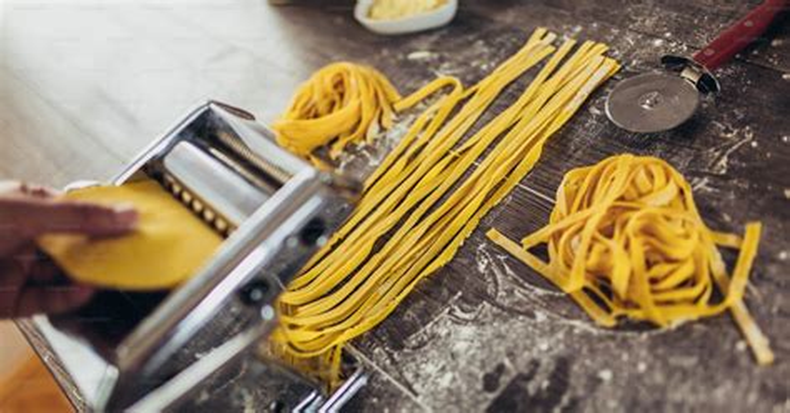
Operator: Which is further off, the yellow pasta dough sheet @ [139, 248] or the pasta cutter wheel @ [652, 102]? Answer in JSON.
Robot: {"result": "pasta cutter wheel"}
